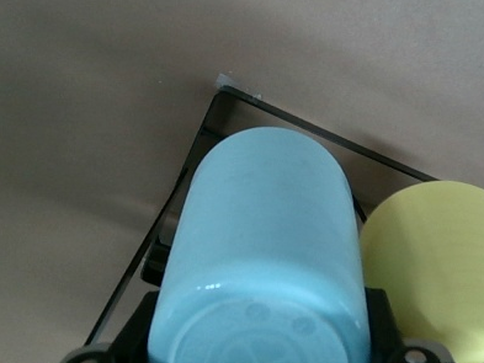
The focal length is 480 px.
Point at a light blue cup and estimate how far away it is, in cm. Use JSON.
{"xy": [261, 335], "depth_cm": 11.4}
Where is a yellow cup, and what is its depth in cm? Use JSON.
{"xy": [445, 245], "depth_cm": 18.2}
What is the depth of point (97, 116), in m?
0.275
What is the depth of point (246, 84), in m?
0.273
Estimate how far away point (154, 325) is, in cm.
11.7
